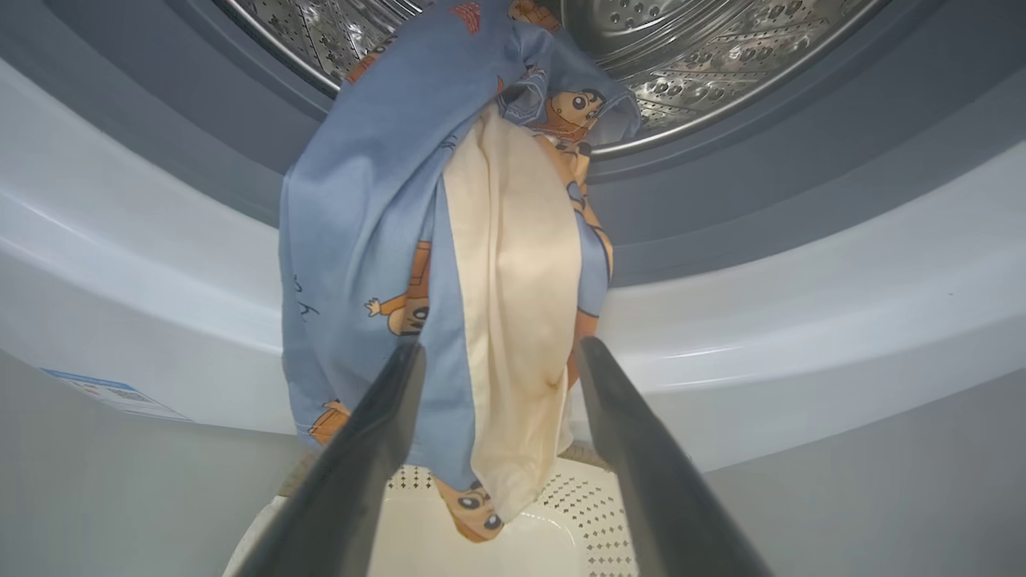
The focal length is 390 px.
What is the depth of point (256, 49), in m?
0.163
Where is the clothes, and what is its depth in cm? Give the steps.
Location: (369, 200)
Edges: (280, 215), (604, 296)
Size in the image = sqrt((604 - 280)**2 + (296 - 215)**2) = 334 px
Physical size ~ 12.5 cm
Distance from the camera = focal length * physical size / size in the image = 390 * 12.5 / 334 = 14.6 cm
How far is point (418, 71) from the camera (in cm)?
16.4
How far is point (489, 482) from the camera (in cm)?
15.4
